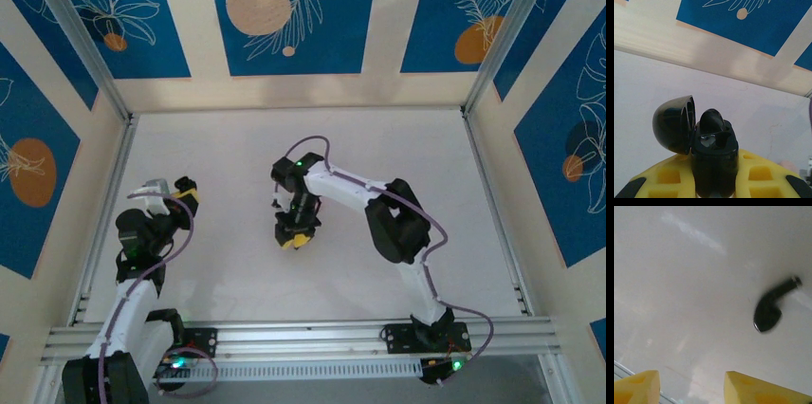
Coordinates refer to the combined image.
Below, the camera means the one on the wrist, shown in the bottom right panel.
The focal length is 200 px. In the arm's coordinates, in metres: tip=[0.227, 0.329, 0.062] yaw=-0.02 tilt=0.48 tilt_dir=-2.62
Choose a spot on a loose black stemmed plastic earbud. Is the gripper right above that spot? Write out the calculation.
Loose black stemmed plastic earbud: pixel (769, 310)
Where the gripper would land: (723, 314)
Offset right in the picture ≈ 0.026 m
Offset up in the picture ≈ 0.018 m
Picture right, in the arm's axes = (cos(yaw), sin(yaw)) = (cos(-0.02), sin(-0.02)) = (1.000, -0.020)
Picture up, in the arm's axes = (-sin(yaw), cos(yaw)) = (0.020, 1.000)
Move = offset right * picture right + offset up * picture up = 0.026 * (1.000, -0.020) + 0.018 * (0.020, 1.000) = (0.026, 0.017) m
Goal = tip + move = (0.227, 0.329) + (0.026, 0.017) = (0.253, 0.346) m
Distance to move = sqrt(0.026^2 + 0.017^2) = 0.031 m
Lined up (within 0.02 m)? 0.031 >= 0.02, so no
